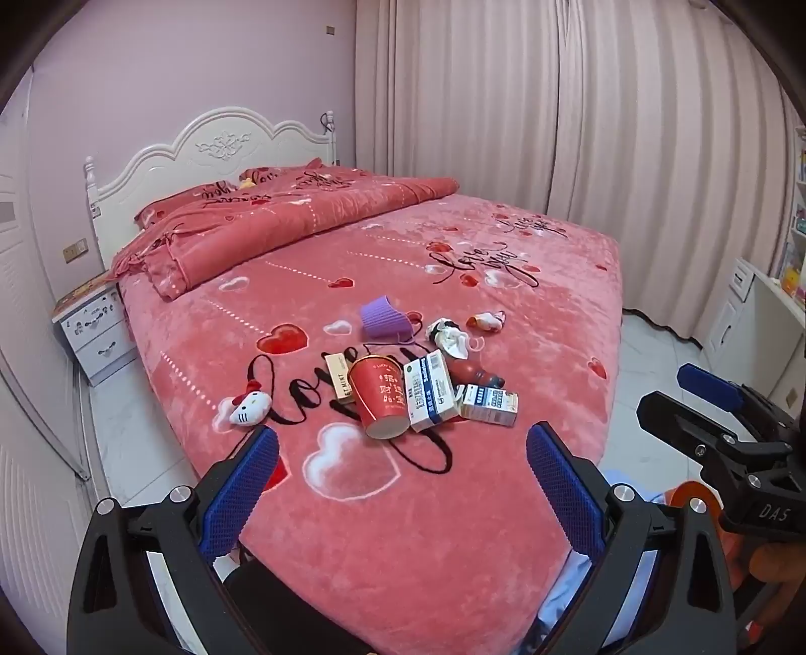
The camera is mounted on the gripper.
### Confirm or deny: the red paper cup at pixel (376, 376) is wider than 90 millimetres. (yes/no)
No

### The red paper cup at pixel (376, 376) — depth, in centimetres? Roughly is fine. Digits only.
35

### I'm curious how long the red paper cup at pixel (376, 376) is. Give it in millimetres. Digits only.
98

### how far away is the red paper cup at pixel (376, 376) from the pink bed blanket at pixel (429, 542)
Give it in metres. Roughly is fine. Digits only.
0.19

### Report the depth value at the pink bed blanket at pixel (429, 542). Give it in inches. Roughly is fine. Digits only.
10

